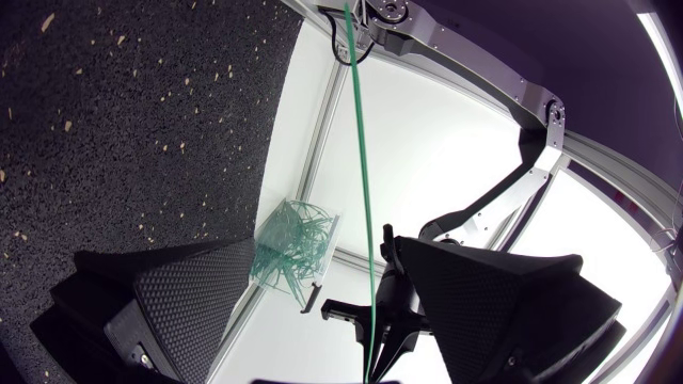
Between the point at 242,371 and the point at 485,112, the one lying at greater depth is the point at 485,112.
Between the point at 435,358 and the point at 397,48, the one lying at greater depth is the point at 435,358.
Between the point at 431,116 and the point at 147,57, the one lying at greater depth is the point at 431,116.
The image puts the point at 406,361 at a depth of 55.9cm.
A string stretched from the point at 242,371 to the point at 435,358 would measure 58.3cm.
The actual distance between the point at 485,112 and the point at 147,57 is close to 78.7cm.
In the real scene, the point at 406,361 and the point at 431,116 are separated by 75.0cm, point to point.
